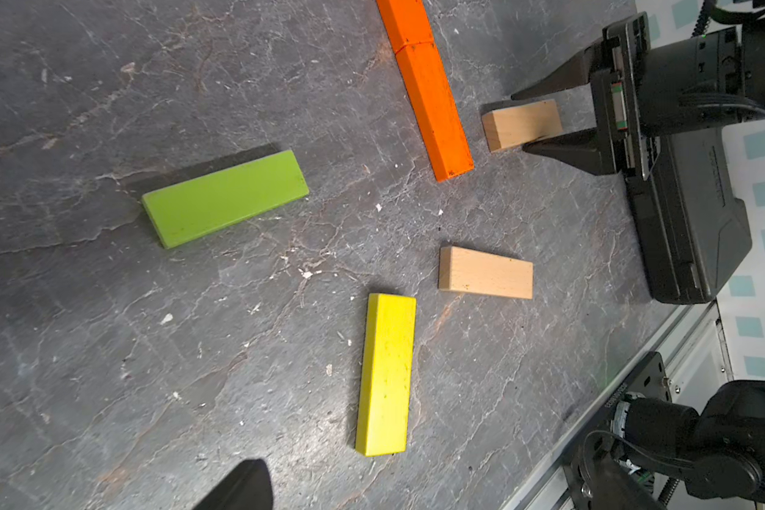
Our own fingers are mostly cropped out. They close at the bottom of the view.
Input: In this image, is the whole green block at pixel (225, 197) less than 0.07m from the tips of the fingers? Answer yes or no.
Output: no
